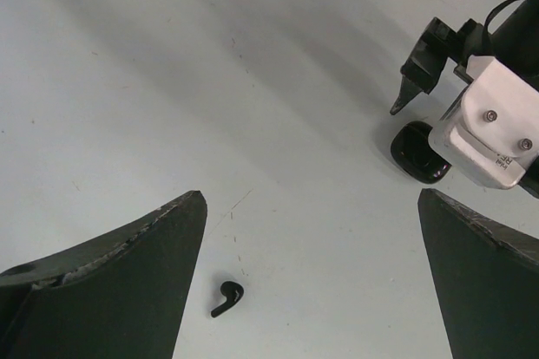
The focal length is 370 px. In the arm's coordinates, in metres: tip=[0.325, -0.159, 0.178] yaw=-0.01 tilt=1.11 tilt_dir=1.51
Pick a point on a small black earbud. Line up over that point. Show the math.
Small black earbud: pixel (232, 290)
Going straight down, the gripper lands at: (294, 221)
Gap right in the image ≈ -0.048 m
Gap up in the image ≈ -0.052 m
Image right, in the arm's axes = (cos(yaw), sin(yaw)) = (cos(-0.01), sin(-0.01)) = (1.000, -0.010)
Image up, in the arm's axes = (-sin(yaw), cos(yaw)) = (0.010, 1.000)
Move = gap right × image right + gap up × image up = -0.048 × (1.000, -0.010) + (-0.052) × (0.010, 1.000) = (-0.049, -0.052) m
Goal = tip + move = (0.325, -0.159) + (-0.049, -0.052) = (0.276, -0.211) m
Distance to move = √((-0.049)² + (-0.052)²) = 0.071 m
Lined up already (within 0.02 m)? 0.071 ≥ 0.02, so no
